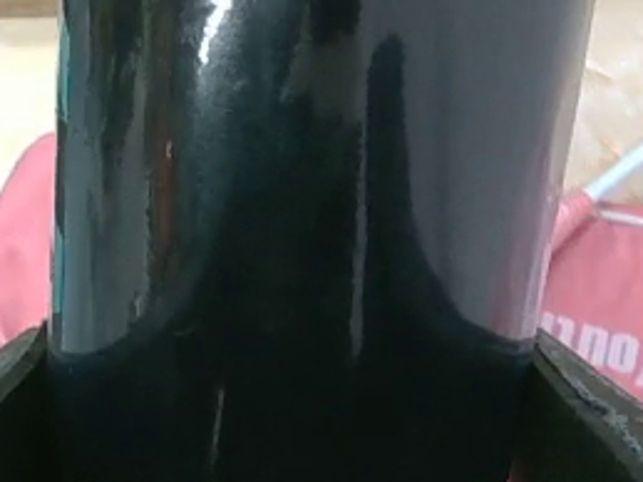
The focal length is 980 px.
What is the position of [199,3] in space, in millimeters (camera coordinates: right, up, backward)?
(-11, 22, -89)

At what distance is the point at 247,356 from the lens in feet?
0.320

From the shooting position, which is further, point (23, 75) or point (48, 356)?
point (23, 75)

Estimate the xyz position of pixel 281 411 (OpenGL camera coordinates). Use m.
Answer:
(-0.004, -0.017, -0.099)

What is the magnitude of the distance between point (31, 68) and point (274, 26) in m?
0.335

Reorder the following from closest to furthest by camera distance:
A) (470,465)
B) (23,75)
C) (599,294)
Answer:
(470,465) < (599,294) < (23,75)

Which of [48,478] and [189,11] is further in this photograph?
[48,478]

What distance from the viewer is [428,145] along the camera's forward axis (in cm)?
9.4

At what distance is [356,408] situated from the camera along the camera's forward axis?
0.331ft

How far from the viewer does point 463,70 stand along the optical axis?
93 mm

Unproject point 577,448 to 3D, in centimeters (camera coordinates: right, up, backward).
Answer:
(2.8, -2.3, -10.9)

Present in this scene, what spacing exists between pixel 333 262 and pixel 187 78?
2.3 cm

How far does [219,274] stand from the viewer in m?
0.095

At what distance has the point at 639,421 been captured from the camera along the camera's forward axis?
0.108m

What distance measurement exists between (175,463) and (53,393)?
0.94 inches

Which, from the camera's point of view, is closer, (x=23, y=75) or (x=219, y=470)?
(x=219, y=470)

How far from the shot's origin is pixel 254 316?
0.096 meters

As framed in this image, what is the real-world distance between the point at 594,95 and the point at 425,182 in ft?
1.011

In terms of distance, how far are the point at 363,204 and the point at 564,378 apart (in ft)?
0.146

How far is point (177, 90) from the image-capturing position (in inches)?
3.60

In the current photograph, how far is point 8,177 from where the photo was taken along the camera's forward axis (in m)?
0.358

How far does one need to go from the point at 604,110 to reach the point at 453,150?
0.998 feet

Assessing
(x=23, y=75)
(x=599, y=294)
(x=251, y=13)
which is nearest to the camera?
(x=251, y=13)
